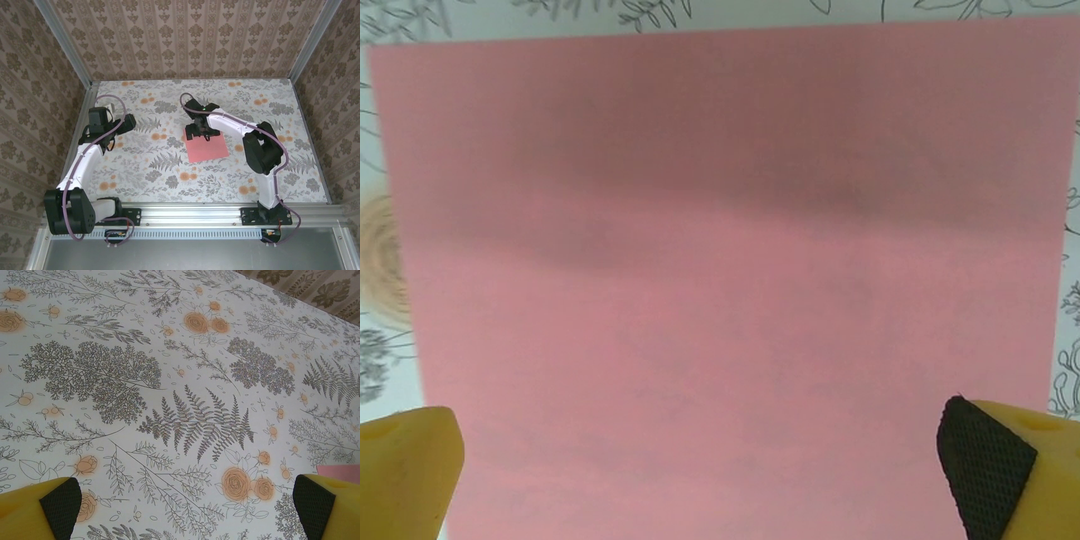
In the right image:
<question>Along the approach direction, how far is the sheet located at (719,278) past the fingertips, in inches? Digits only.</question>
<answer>2.1</answer>
